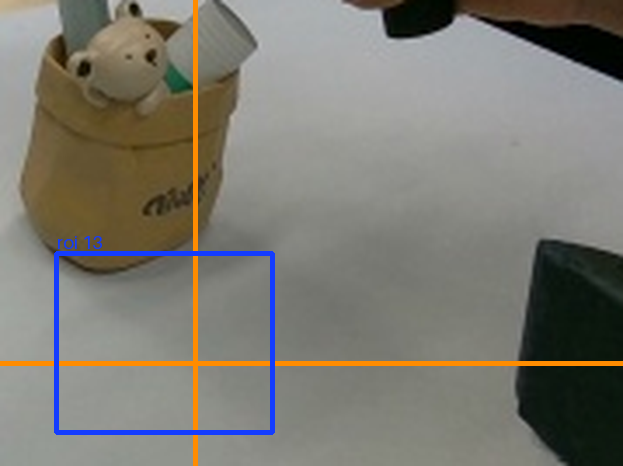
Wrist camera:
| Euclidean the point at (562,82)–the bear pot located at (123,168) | 380 mm. |
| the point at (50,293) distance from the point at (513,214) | 236 mm. |
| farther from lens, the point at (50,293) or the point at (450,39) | The point at (450,39). |
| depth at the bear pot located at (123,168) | 265 mm. |
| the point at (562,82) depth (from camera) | 552 mm. |
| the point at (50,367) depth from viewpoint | 251 mm. |
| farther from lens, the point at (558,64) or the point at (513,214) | The point at (558,64). |
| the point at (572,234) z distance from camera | 399 mm. |
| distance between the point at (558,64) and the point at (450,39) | 77 mm. |
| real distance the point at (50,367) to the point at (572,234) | 266 mm. |
